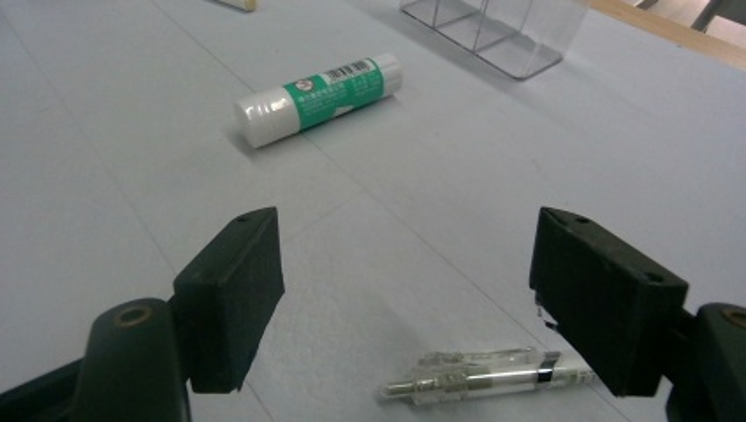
Question: is the glue stick at (275, 113) thinner than 60mm across
Return JSON.
Answer: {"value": true}

Question: Can you measure the glue stick at (275, 113) to the organizer at (516, 32)? [millimetres] Return JSON.
Answer: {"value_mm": 189}

Question: In terms of distance to the camera, which is greater: the organizer at (516, 32) or the glue stick at (275, 113)? Return JSON.
Answer: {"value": "organizer"}

